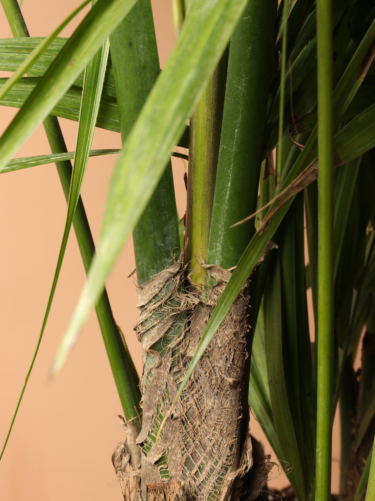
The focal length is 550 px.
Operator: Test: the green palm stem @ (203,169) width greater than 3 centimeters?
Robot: No.
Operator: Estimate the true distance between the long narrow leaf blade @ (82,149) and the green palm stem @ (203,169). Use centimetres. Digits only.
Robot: 8.3
